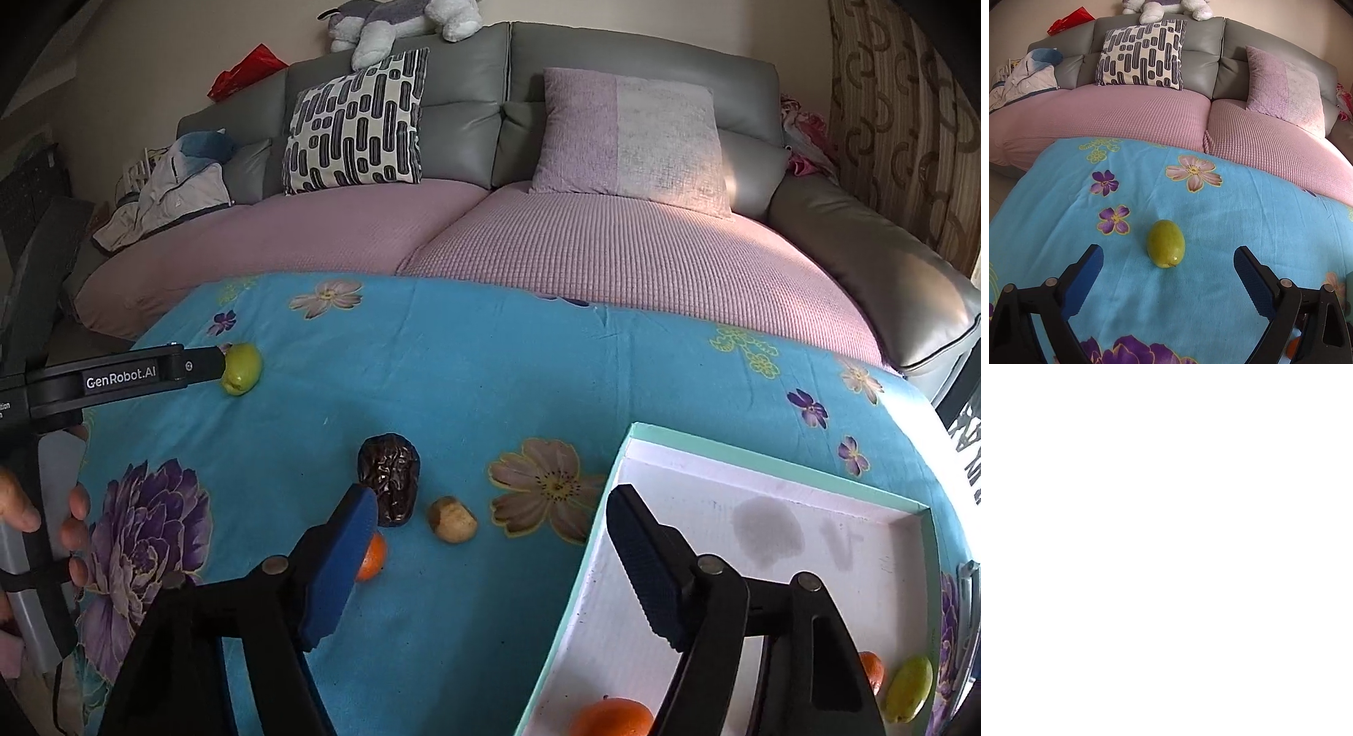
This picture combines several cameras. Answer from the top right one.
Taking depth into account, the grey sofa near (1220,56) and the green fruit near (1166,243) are 0.93 metres apart.
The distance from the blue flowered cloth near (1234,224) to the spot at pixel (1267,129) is 0.39 metres.
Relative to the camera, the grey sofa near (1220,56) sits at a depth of 0.69 metres.
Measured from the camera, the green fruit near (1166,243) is 0.16 metres away.
